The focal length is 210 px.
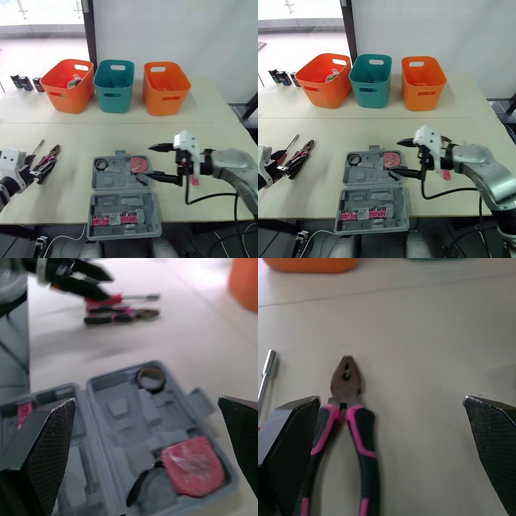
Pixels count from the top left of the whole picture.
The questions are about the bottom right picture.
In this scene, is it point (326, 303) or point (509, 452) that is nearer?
point (509, 452)

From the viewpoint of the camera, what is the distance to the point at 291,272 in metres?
0.323

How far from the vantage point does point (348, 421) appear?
158 millimetres

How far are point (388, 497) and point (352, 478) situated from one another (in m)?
0.027

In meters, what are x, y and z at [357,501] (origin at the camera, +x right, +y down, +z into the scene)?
(-0.019, 0.073, 0.134)

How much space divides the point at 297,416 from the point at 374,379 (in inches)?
5.17

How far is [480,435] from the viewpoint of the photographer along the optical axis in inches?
3.63

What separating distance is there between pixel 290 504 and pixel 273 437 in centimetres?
2.4

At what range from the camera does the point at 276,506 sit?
0.059 meters

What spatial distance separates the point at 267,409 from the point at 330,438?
0.063 meters

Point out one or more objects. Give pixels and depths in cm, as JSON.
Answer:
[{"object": "pliers", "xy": [366, 434], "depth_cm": 15.3}]

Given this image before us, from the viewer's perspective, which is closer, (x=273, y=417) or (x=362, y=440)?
(x=273, y=417)

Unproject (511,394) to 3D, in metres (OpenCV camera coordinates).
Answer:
(0.114, 0.007, 0.199)

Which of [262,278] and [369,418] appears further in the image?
[262,278]

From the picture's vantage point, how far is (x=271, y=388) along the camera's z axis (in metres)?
0.181

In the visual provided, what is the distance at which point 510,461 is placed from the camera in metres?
0.072

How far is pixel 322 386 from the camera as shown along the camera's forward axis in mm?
190

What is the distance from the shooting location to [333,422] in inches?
6.14
